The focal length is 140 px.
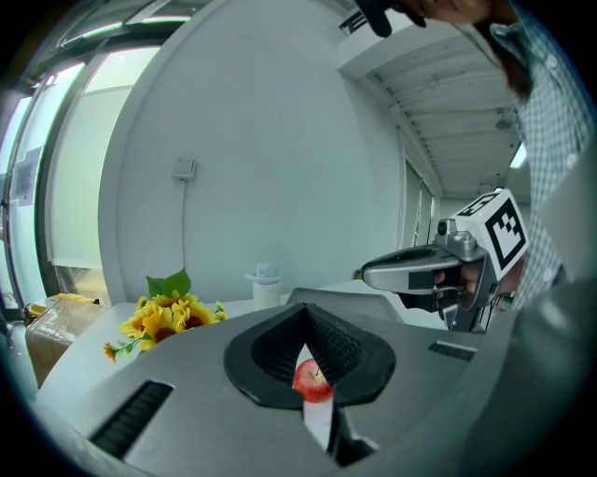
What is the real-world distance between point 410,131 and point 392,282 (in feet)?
7.62

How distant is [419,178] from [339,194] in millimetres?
2891

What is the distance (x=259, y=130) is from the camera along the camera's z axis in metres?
0.54

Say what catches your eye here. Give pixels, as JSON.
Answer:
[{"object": "apple", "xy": [312, 380]}]

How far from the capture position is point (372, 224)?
3.604ft

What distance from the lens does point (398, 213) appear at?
1419 millimetres

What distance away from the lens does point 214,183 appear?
1.598ft

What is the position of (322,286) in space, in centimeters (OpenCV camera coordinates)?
(13.4, 31.1, 86.6)

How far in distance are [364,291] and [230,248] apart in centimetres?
63.5

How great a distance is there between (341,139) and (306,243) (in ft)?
2.40

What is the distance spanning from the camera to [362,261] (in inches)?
42.58

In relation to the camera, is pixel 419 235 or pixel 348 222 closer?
pixel 348 222

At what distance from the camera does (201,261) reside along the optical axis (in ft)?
1.62

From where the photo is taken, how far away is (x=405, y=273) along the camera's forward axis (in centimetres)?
12.4

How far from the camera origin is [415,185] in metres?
2.22

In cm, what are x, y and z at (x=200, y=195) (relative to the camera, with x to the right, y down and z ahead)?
(-39.0, -16.5, 46.6)

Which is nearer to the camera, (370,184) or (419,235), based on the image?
(370,184)

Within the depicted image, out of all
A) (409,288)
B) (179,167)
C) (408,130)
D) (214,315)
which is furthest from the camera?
(408,130)
